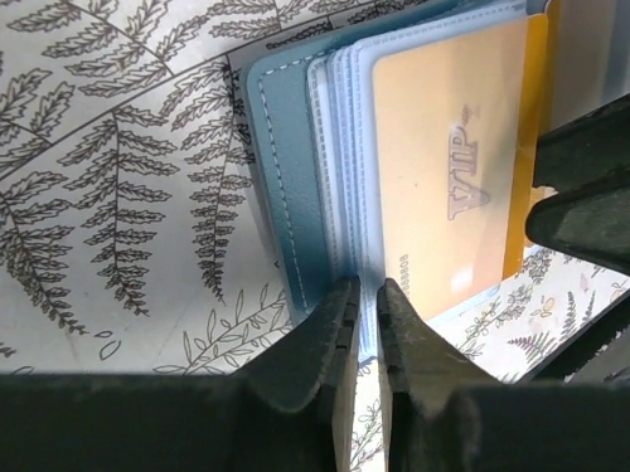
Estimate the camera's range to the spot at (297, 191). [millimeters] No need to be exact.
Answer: approx. 125 millimeters
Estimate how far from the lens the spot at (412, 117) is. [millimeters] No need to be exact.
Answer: approx. 126 millimeters
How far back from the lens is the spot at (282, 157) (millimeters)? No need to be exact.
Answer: approx. 120 millimeters
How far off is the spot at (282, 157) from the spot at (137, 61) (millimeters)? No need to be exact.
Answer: approx. 35 millimeters
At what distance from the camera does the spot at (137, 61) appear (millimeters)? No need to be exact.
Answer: approx. 100 millimeters
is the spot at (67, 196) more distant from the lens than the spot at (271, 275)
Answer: no
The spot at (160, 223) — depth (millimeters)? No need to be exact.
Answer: approx. 117 millimeters
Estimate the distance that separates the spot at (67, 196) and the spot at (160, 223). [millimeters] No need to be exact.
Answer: approx. 19 millimeters
